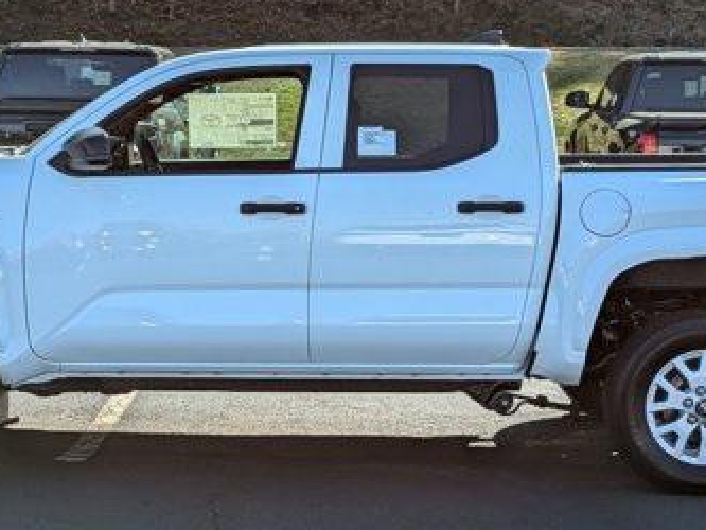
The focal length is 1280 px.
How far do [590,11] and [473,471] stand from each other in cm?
2825

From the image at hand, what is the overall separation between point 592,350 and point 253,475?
1.69 meters

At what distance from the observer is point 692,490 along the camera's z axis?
5.73m

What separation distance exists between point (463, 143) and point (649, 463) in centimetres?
164

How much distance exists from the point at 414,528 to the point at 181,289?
1454mm

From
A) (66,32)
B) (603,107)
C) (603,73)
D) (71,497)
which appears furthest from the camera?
(66,32)

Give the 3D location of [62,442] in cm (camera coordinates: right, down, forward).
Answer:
(-149, 91, 654)

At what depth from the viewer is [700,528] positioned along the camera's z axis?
533cm

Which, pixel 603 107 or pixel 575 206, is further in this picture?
pixel 603 107

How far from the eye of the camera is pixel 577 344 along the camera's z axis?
18.6 ft

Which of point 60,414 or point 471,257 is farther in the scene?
point 60,414

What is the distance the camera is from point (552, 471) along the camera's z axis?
6.16 meters

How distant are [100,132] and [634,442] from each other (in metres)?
2.73

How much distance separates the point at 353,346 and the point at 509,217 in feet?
2.93

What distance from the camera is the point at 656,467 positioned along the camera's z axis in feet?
18.7

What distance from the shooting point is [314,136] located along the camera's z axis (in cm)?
573

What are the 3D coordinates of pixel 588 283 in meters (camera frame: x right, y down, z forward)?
(1.03, 0.08, 5.63)

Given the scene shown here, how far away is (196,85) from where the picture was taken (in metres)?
5.93

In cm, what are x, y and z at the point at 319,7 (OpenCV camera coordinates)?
(-85, -643, 3191)

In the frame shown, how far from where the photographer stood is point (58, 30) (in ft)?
98.7

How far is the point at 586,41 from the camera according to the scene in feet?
102

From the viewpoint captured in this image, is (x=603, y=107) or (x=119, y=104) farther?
(x=603, y=107)

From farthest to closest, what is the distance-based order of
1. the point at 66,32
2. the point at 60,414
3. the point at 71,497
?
1. the point at 66,32
2. the point at 60,414
3. the point at 71,497
